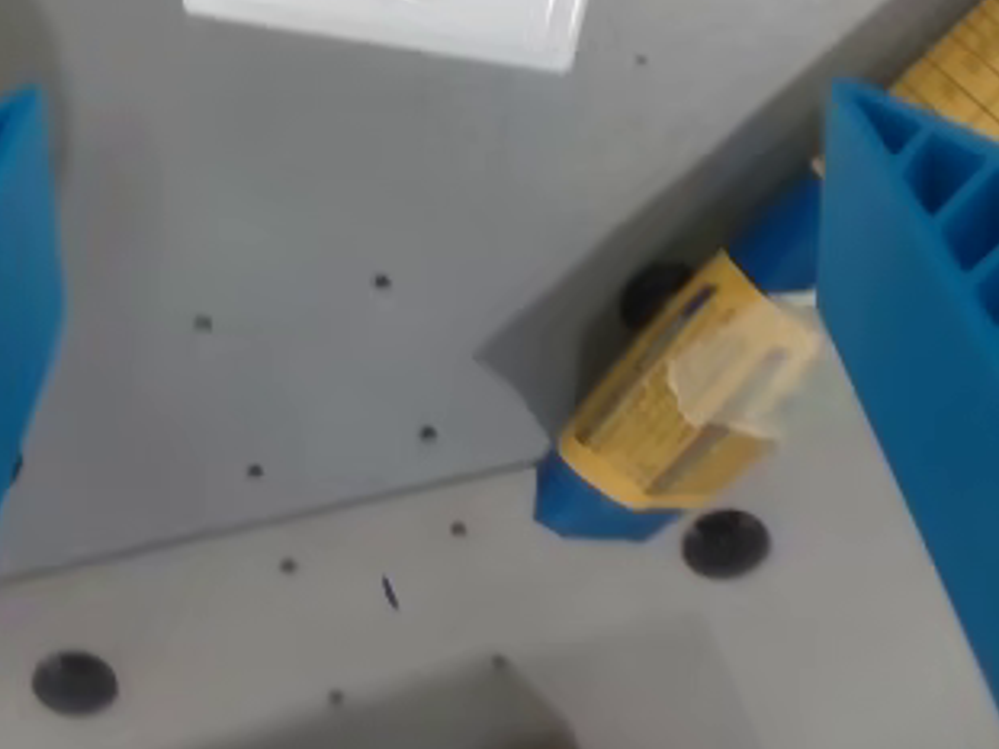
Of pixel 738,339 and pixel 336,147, pixel 738,339 is higher.
